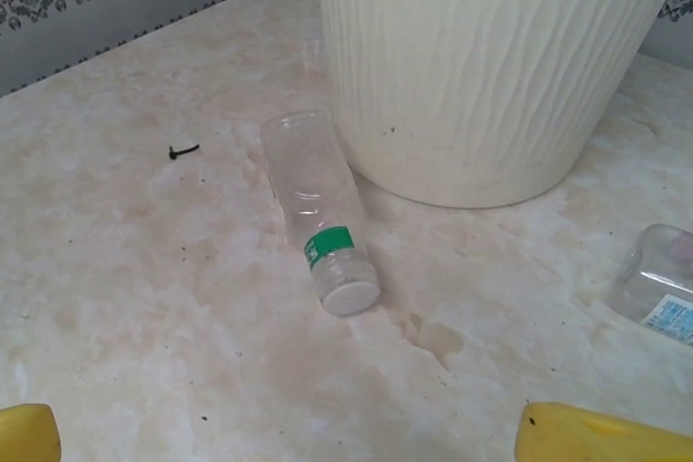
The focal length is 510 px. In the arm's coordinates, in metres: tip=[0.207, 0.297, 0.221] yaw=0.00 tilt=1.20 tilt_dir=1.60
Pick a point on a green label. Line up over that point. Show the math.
Green label: pixel (331, 240)
Spot straight below the gripper: below the picture
Gap right in the picture ≈ 0.017 m
Gap up in the picture ≈ 0.191 m
Picture right, in the arm's axes = (cos(yaw), sin(yaw)) = (cos(0.00), sin(0.00)) = (1.000, 0.000)
Picture up, in the arm's axes = (-sin(yaw), cos(yaw)) = (0.000, 1.000)
Move = gap right * picture right + gap up * picture up = 0.017 * (1.000, 0.000) + 0.191 * (0.000, 1.000) = (0.017, 0.191) m
Goal = tip + move = (0.207, 0.297) + (0.017, 0.191) = (0.224, 0.488) m
Distance to move = sqrt(0.017^2 + 0.191^2) = 0.192 m
Already lined up (within 0.02 m)? 0.192 >= 0.02, so no
